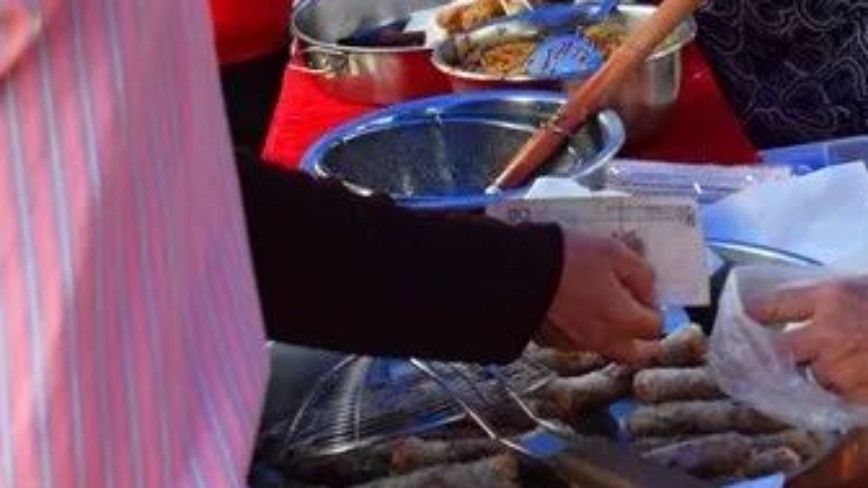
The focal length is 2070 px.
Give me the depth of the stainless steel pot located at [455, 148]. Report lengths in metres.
Its depth is about 2.11 m.
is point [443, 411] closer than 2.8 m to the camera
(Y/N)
Y
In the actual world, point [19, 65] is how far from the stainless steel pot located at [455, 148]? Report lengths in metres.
That's roughly 1.16 m.
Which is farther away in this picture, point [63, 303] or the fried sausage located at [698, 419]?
The fried sausage located at [698, 419] sits farther back.
